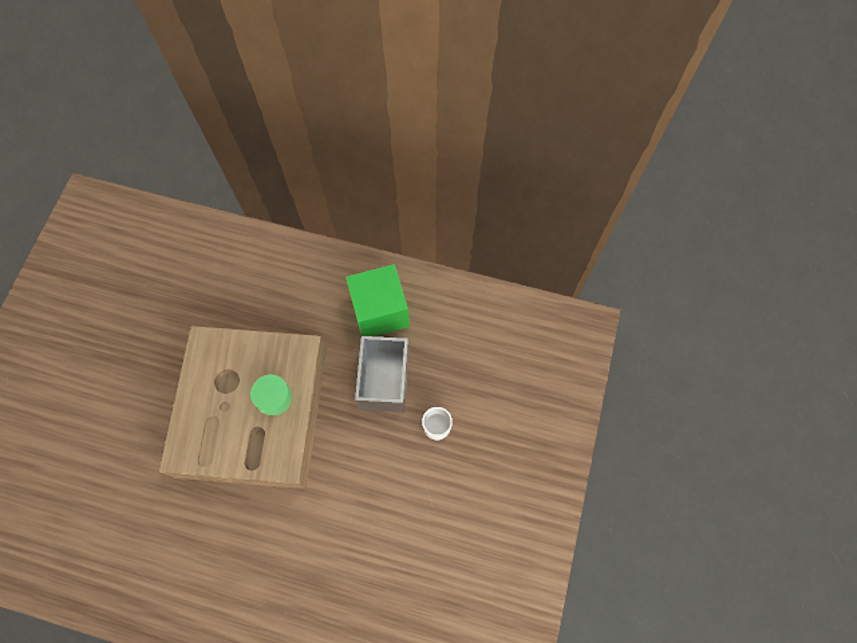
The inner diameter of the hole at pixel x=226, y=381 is 2.8 centimetres.
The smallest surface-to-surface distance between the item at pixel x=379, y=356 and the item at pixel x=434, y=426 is 2.5 centimetres.
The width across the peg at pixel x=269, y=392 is 4.0 centimetres.
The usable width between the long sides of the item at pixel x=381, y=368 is 4.7 centimetres.
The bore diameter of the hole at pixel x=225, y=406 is 1.2 centimetres.
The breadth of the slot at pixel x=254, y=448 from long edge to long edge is 1.7 centimetres.
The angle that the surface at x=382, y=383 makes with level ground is 0 deg.
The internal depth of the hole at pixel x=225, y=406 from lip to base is 0.4 centimetres.
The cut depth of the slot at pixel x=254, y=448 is 1.6 centimetres.
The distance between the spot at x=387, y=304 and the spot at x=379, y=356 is 7.3 centimetres.
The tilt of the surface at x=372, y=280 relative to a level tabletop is 0 deg.
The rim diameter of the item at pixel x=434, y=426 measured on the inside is 3.0 centimetres.
